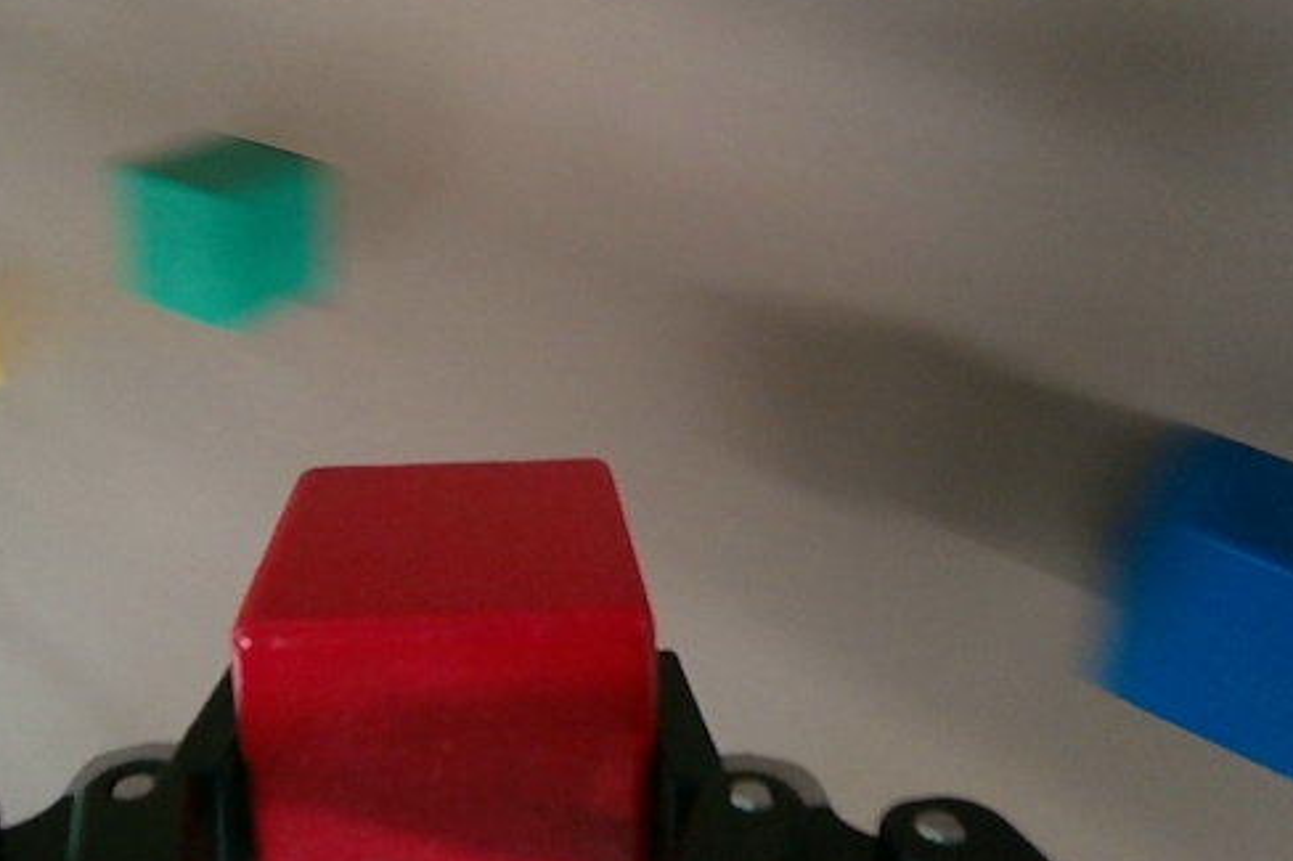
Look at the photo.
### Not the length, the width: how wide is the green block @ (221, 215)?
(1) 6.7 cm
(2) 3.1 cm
(1)

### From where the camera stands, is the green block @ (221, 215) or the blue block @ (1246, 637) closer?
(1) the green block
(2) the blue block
(2)

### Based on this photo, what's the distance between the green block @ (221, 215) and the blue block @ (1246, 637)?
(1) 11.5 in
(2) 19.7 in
(1)

